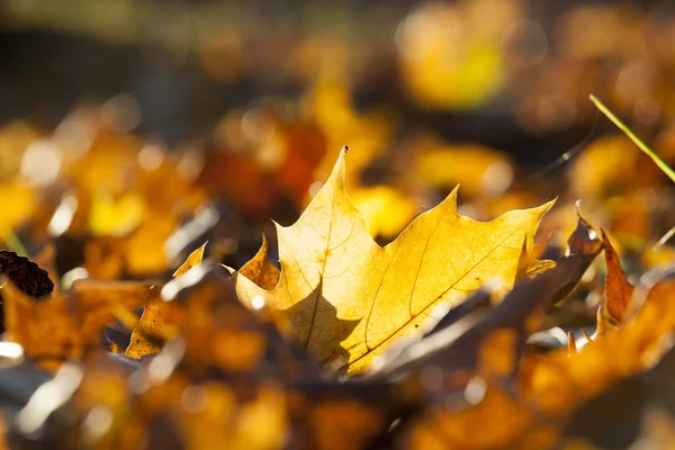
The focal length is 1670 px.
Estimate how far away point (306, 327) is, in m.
0.529
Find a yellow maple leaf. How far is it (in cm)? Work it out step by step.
Position in the image: (377, 278)
Opposite edges: (244, 303), (532, 235)
Span in pixels = √((532 − 244)² + (303 − 235)²) = 296 px
Physical span ≈ 9.5 cm
Distance = focal length × physical span ÷ span in pixels = 1670 × 9.5 ÷ 296 = 53.6 cm
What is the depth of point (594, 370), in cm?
45.8
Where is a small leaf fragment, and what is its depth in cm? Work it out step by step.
Position in the image: (615, 287)
Opposite edges: (603, 230), (619, 323)
Span in pixels = √((619 − 603)² + (323 − 230)²) = 94 px
Physical span ≈ 3.2 cm
Distance = focal length × physical span ÷ span in pixels = 1670 × 3.2 ÷ 94 = 56.9 cm
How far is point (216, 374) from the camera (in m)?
0.460
